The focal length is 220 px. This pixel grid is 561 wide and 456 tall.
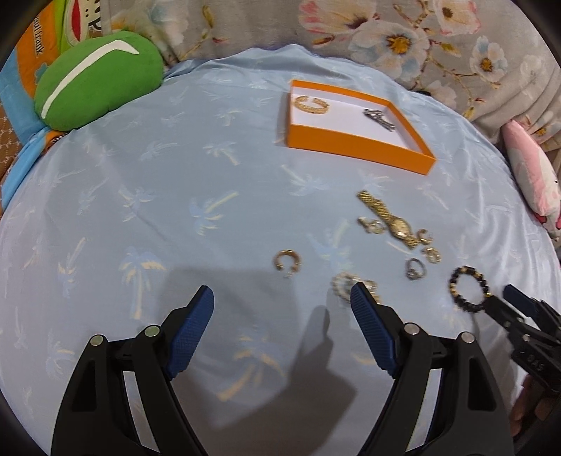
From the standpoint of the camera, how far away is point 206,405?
0.091 meters

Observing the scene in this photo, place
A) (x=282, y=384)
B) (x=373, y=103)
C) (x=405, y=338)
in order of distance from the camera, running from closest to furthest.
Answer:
(x=405, y=338) < (x=282, y=384) < (x=373, y=103)

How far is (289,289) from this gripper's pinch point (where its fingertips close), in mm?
16

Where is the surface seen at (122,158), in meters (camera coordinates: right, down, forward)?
(-0.199, -0.087, 0.209)

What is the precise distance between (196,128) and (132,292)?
0.226m

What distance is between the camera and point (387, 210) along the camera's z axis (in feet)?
0.637

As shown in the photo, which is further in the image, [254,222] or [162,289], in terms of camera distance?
[254,222]

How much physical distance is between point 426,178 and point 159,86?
0.598 metres

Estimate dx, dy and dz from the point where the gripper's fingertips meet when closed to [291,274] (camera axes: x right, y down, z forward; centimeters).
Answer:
(0.8, -0.2, 1.9)

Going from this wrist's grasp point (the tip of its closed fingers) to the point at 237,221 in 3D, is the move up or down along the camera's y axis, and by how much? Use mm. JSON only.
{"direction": "up", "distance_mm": 39}

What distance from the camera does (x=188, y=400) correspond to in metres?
0.090

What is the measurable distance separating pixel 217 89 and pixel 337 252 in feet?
1.207

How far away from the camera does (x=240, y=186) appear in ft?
0.645

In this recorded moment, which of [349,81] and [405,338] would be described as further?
[349,81]

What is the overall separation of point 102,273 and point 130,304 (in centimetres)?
4.2

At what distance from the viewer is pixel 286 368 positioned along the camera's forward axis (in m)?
0.112

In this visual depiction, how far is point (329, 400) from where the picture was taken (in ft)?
0.326

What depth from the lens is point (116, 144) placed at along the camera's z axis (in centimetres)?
22.8

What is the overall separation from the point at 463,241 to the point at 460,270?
0.051 meters

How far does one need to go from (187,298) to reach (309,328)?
0.274ft

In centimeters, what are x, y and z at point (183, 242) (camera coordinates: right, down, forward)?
(-7.5, 1.2, 15.5)

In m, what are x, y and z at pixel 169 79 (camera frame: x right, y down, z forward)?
(-0.276, -0.369, 0.390)

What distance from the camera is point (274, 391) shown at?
10.2cm

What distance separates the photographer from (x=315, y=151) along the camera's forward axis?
0.246 metres

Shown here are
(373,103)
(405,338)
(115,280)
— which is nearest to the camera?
(405,338)

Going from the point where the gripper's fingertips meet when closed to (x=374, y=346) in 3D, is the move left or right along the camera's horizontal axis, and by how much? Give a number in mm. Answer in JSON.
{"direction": "right", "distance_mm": 41}

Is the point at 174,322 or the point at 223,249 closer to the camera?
the point at 174,322
